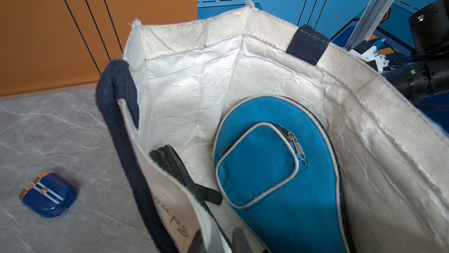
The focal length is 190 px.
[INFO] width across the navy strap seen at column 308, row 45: 3.7 centimetres
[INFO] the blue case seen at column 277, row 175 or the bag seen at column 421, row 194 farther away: the blue case
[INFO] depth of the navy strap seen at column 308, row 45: 21.6 centimetres
